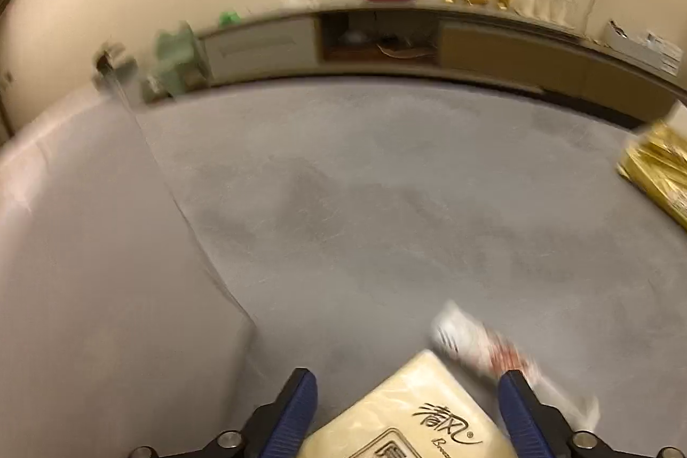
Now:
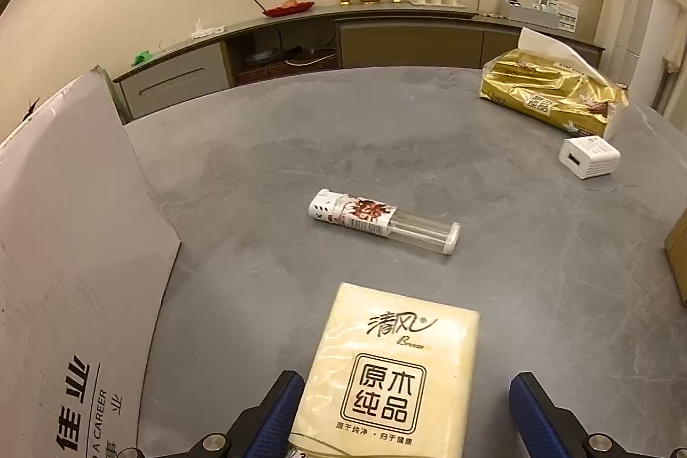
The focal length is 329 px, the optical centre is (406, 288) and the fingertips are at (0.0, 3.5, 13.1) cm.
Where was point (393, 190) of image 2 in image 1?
[531, 316]
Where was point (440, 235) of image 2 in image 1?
[576, 406]
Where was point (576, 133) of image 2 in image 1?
out of view
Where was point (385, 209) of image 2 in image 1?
[525, 362]
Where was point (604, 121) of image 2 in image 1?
out of view
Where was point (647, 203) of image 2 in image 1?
out of view
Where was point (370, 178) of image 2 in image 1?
[506, 290]
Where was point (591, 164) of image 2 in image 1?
out of view
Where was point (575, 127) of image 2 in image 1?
out of view
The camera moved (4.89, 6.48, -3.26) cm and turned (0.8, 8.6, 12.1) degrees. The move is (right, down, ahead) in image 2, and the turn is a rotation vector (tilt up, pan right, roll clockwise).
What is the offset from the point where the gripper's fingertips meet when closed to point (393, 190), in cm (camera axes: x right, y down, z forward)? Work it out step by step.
Same point in image 1: (531, 316)
Lens distortion: small
Corrected for the turn = (531, 316) rotated by (-0.8, -8.6, -12.1) degrees = (481, 299)
Disparity in y = 299 − 190 = 109 px
Pixels from centre = 299 − 288 = 11 px
Depth = (focal length × move down − pixels from centre × move ahead) ÷ disparity = (329 × 6.48 − 11 × (-3.26)) ÷ 109 = (2131.92 − (-35.86)) ÷ 109 = 2167.78 ÷ 109 = 19.9 cm
Right of the camera ≈ -0.9 cm
Down from the camera ≈ -6.1 cm
Offset = (right, down, depth) − fingertips = (-0.9, -6.1, 19.9) − (0.0, 3.5, 13.1) = (-0.9, -9.6, 6.8) cm
Is that point where the fingertips would close? no
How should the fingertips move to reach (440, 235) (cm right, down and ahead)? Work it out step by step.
Same point in image 1: (576, 406)
Lens distortion: too large to triangulate
Depth by eye ≈ 16.2 cm
Right of the camera = (x − centre x) × depth ÷ focal length = (440 − 406) × 16.2 ÷ 329 = 1.7 cm
Down from the camera = (y − centre y) × depth ÷ focal length = (235 − 288) × 16.2 ÷ 329 = -2.6 cm
Offset = (right, down, depth) − fingertips = (1.7, -2.6, 16.2) − (0.0, 3.5, 13.1) = (1.7, -6.1, 3.1) cm
Is that point where the fingertips would close? no
